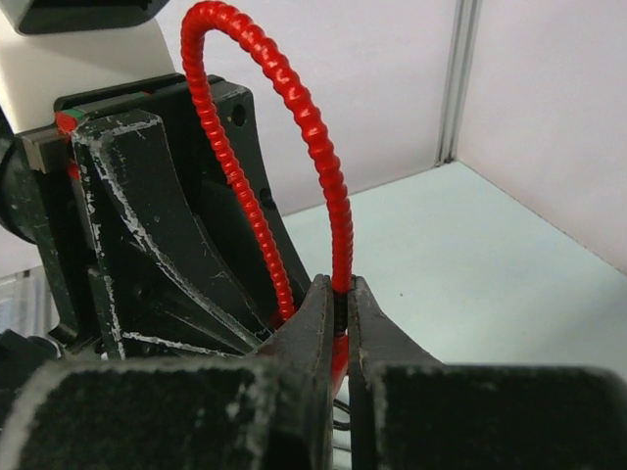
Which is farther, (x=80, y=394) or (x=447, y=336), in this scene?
(x=447, y=336)

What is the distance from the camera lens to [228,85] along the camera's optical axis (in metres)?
0.151

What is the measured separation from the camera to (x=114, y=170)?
0.114 metres

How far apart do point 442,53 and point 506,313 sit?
492 millimetres

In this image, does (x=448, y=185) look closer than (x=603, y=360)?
No

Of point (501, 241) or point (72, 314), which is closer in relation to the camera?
point (72, 314)

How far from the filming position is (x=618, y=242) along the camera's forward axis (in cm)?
60.0

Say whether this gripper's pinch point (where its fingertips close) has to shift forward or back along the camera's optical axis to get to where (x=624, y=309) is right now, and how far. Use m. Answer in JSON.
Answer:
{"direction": "forward", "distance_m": 0.396}

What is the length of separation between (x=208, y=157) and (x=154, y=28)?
0.043 meters

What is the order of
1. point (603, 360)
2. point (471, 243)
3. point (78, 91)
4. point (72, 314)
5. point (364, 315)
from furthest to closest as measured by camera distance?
point (471, 243) → point (603, 360) → point (72, 314) → point (78, 91) → point (364, 315)

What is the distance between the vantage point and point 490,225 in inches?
27.47

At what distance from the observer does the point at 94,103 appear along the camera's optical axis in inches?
4.93

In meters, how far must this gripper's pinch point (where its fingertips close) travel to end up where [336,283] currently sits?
0.027

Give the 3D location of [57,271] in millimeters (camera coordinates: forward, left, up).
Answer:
(143, 84, -12)

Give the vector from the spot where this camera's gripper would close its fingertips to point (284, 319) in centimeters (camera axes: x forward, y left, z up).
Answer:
(0.2, 2.0, -1.2)

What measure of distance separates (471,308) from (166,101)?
525mm

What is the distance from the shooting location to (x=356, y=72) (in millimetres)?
718

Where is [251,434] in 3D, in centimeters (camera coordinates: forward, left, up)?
(3.2, 0.5, -1.5)

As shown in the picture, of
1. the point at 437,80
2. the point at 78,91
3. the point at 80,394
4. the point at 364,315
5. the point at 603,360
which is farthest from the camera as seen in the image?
the point at 437,80

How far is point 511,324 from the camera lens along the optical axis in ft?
1.767

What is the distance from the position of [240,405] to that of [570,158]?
29.21 inches

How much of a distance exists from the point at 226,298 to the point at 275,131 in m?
0.614

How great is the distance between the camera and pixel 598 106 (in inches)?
22.47

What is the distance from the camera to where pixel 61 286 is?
147 millimetres

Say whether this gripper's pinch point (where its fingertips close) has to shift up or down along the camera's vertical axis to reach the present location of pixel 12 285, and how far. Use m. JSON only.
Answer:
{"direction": "down", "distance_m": 0.058}

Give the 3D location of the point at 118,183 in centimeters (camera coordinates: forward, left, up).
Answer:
(11.6, 5.2, 1.4)

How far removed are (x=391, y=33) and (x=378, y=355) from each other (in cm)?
72.9
